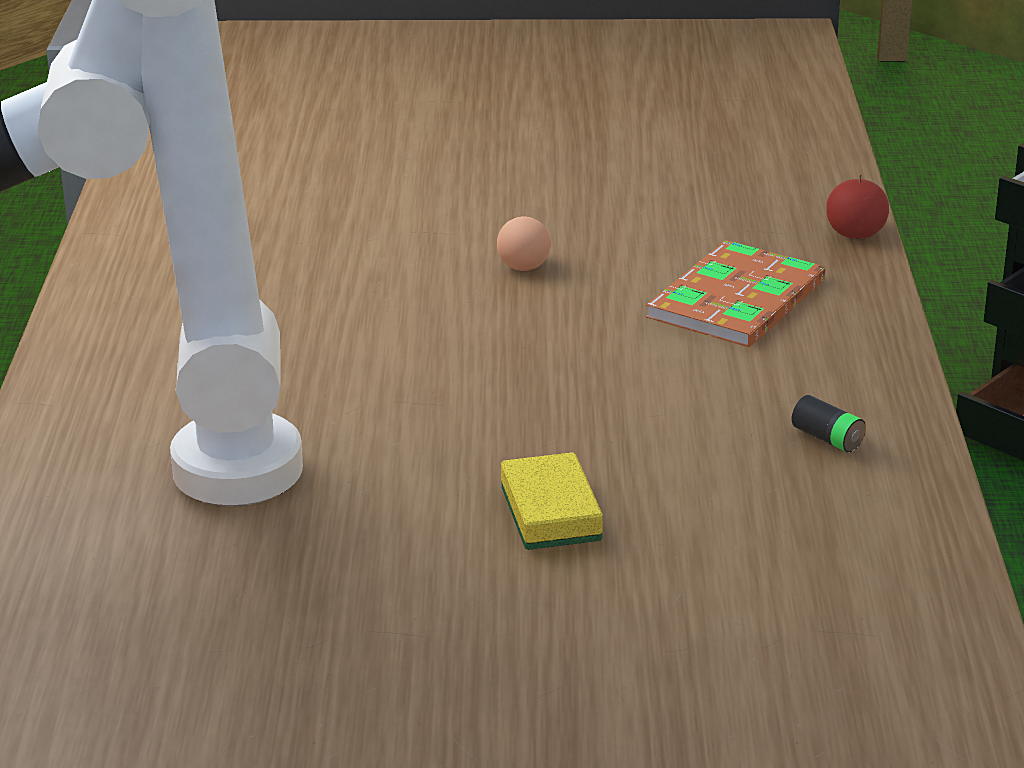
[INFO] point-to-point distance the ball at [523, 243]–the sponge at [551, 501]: 0.47m.
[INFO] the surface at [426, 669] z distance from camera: 1.75m.
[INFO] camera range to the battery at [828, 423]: 2.02m.
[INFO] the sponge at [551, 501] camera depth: 1.91m.
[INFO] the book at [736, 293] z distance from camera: 2.26m.
